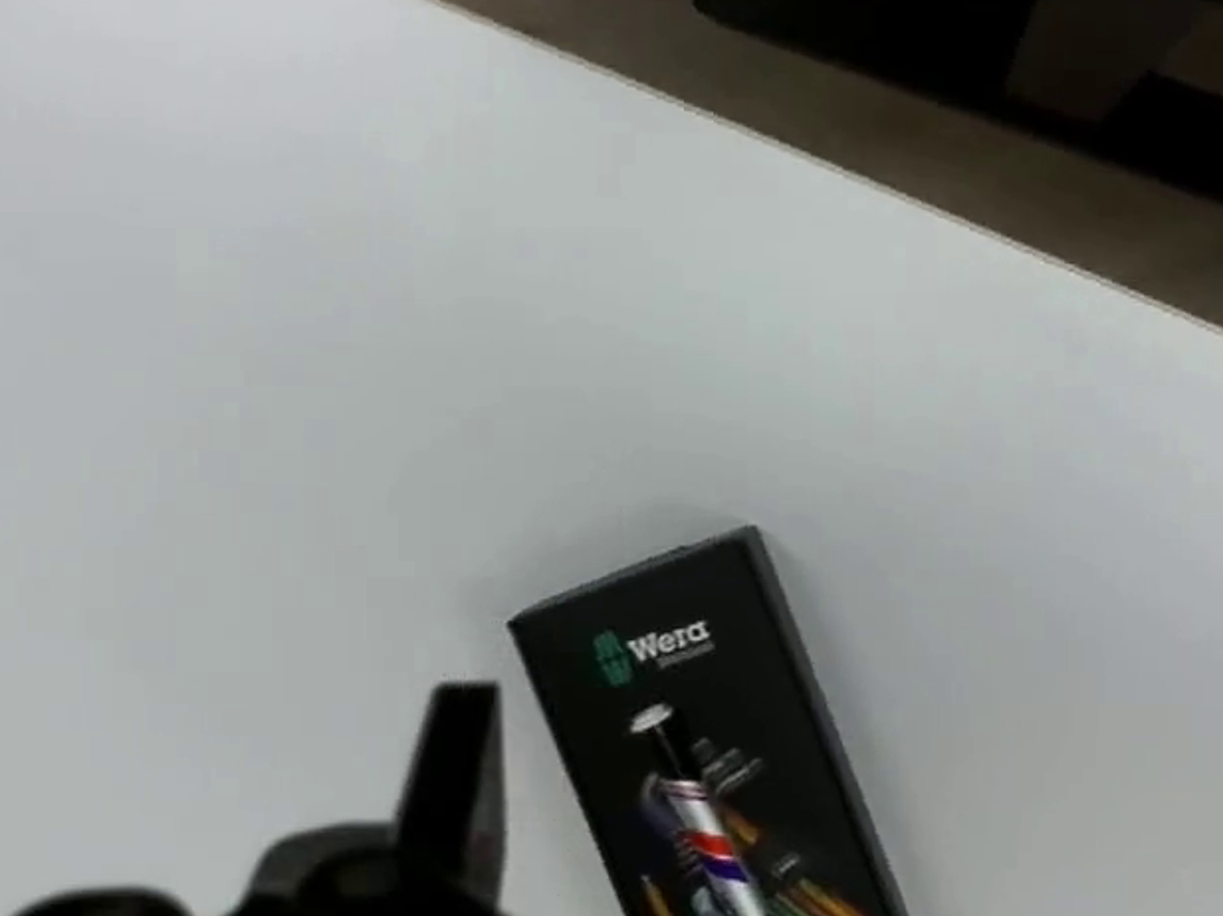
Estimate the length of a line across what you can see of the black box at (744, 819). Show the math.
Actual span ≈ 9.7 cm
Edge pixels: (610, 871), (850, 779)
Span in pixels = √((850 - 610)² + (871 - 779)²) = 257 px
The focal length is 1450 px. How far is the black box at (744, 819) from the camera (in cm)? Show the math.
Distance from the camera = focal length × actual span / span in pixels = 1450 × 9.7 / 257 = 54.7 cm
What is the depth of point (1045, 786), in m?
0.545
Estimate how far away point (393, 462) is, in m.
0.571
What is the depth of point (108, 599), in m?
0.605
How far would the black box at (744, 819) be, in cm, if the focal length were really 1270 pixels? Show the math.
Distance from the camera = focal length × actual span / span in pixels = 1270 × 9.7 / 257 = 47.9 cm
